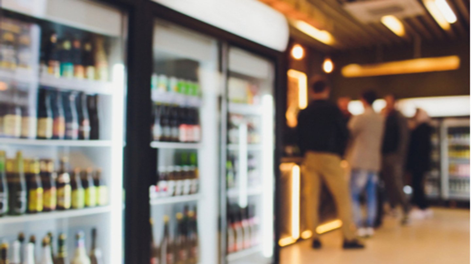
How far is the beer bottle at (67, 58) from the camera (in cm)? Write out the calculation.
Edge pixels: (66, 38), (67, 77)
Actual size ≈ 20.5 cm
Size in the image = √((67 − 66)² + (77 − 38)²) = 39 px
Focal length ≈ 410 px
Depth = focal length × actual size ÷ size in the image = 410 × 20.5 ÷ 39 = 215.5 cm
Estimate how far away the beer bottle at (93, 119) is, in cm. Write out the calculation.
Edge pixels: (92, 95), (94, 139)
Actual size ≈ 26.3 cm
Size in the image = √((94 − 92)² + (139 − 95)²) = 44 px
Depth = focal length × actual size ÷ size in the image = 410 × 26.3 ÷ 44 = 245.1 cm
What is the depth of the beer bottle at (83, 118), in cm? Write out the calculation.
Edge pixels: (81, 92), (84, 139)
Actual size ≈ 27.5 cm
Size in the image = √((84 − 81)² + (139 − 92)²) = 47 px
Depth = focal length × actual size ÷ size in the image = 410 × 27.5 ÷ 47 = 239.9 cm
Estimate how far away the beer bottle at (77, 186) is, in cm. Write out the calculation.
Edge pixels: (78, 168), (77, 208)
Actual size ≈ 21.9 cm
Size in the image = √((78 − 77)² + (208 − 168)²) = 40 px
Depth = focal length × actual size ÷ size in the image = 410 × 21.9 ÷ 40 = 224.5 cm
